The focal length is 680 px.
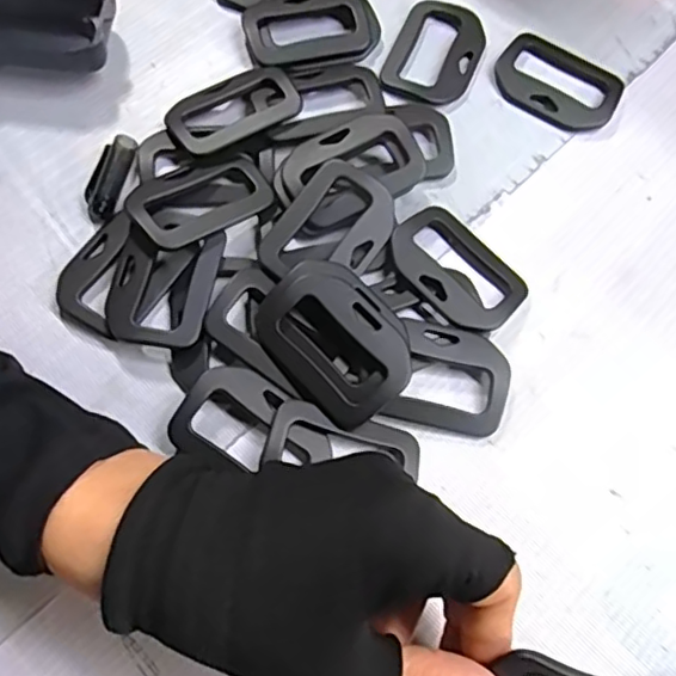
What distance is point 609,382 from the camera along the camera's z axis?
0.951 ft

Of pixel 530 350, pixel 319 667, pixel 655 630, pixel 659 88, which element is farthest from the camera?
pixel 659 88

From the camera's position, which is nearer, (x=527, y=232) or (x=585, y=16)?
(x=527, y=232)

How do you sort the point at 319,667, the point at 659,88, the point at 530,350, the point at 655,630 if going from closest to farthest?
the point at 319,667
the point at 655,630
the point at 530,350
the point at 659,88

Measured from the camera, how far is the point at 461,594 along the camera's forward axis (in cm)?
19.2

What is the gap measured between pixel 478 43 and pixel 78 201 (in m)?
0.210

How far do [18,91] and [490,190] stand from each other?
22.7 centimetres

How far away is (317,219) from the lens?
0.977 feet

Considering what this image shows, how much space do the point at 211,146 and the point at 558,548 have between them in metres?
0.223

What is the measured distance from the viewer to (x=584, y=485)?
0.274 metres

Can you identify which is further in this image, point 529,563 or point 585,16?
point 585,16

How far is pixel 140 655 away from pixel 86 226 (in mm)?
176

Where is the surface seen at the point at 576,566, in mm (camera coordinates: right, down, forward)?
(91, 88, 262)

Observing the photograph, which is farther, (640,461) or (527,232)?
(527,232)

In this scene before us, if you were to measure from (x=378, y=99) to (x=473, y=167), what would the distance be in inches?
2.20

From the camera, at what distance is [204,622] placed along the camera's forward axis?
187 mm

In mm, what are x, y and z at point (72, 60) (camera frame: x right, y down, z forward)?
(-124, -130, 319)

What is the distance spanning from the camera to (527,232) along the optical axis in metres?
0.314

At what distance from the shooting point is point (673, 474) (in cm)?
27.7

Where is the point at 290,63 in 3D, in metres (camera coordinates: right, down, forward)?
(-0.023, -0.133, 0.333)

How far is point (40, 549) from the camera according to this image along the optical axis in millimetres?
198

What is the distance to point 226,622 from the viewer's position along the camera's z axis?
0.606ft

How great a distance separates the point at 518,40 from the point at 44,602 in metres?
0.332
